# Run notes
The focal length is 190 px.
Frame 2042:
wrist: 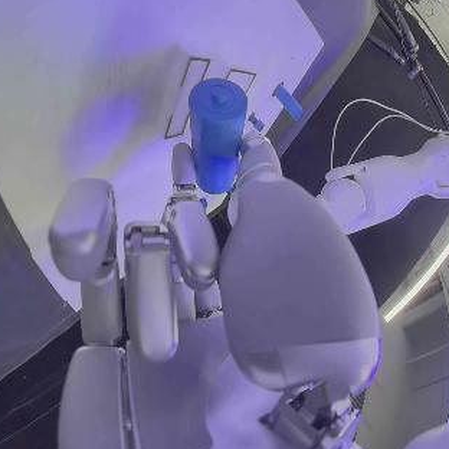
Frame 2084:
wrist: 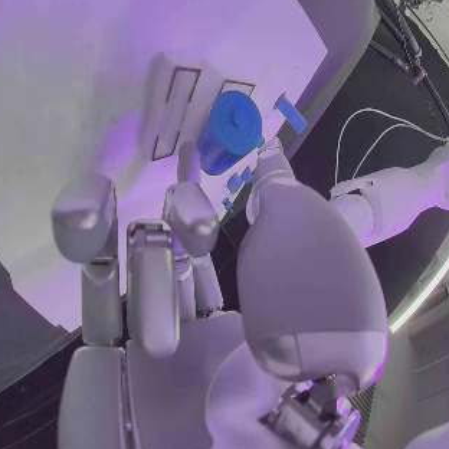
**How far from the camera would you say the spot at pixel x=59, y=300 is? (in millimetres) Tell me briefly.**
Close to 163 mm.

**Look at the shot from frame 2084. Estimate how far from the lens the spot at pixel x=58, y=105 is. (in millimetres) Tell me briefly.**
Close to 60 mm.

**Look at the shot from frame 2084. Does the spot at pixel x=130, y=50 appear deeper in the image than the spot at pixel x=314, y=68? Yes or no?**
No.

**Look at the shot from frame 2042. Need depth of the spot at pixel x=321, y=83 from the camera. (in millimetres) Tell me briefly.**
Around 417 mm.

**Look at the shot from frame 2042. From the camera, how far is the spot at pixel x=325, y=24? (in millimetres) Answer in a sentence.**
I'd estimate 199 mm.

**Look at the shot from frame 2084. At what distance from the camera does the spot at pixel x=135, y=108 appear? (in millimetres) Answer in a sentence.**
The spot at pixel x=135, y=108 sits about 95 mm away.

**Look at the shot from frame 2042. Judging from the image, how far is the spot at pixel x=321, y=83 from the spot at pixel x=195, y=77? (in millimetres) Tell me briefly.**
459 mm or so.

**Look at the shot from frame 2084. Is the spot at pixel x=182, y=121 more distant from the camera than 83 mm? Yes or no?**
Yes.

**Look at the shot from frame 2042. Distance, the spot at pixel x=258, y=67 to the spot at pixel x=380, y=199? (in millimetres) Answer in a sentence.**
It comes to 312 mm.

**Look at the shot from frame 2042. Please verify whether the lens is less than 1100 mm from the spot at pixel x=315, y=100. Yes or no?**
Yes.

